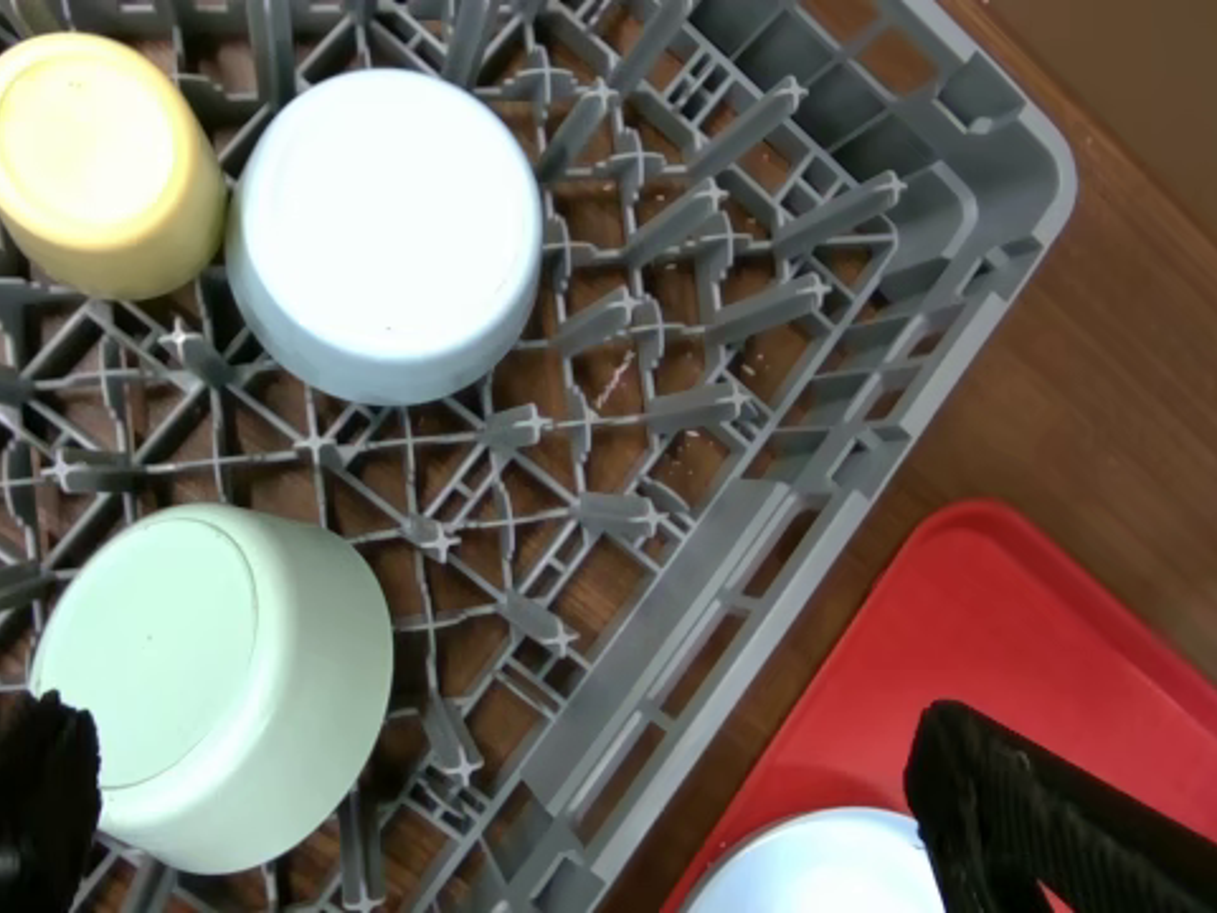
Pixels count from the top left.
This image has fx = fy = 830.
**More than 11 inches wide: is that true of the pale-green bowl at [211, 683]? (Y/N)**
N.

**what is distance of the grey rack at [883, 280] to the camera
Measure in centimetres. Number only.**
38.7

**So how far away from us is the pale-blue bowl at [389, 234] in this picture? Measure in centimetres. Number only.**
26.8

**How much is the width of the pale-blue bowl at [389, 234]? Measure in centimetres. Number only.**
10.2

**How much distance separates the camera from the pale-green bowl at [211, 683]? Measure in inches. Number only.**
9.1

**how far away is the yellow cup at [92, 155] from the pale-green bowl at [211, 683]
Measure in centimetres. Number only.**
14.8

